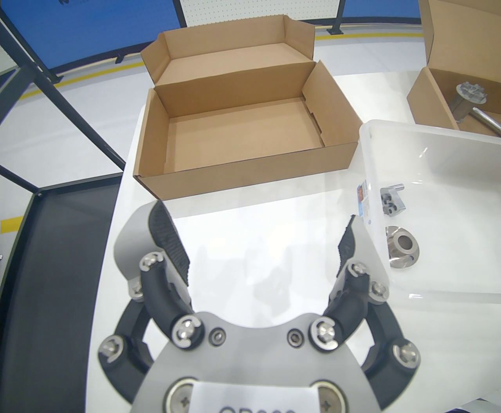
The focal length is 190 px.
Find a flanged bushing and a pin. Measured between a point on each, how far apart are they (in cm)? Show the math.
Flanged bushing: pixel (403, 245), depth ~ 23.8 cm
Pin: pixel (392, 200), depth ~ 25.8 cm
Gap in the image plane ~ 6.1 cm
Depth gap = 25.8 - 23.8 = 2.0 cm
Total distance = sqrt(gap in the image plane**2 + depth gap**2) = sqrt(6.1**2 + 2.0**2) = 6.4 cm
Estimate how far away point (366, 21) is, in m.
1.493
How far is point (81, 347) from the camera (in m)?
0.370
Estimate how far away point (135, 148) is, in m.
0.362
